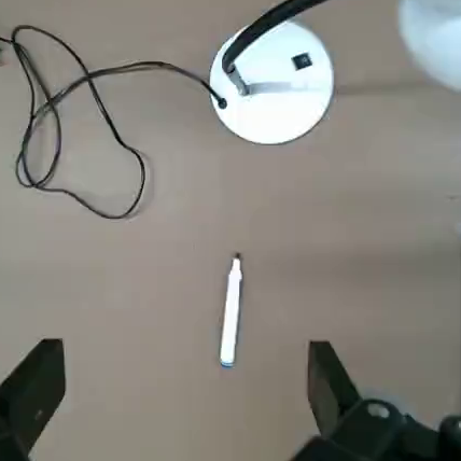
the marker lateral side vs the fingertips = Right
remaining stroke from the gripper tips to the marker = 33 cm
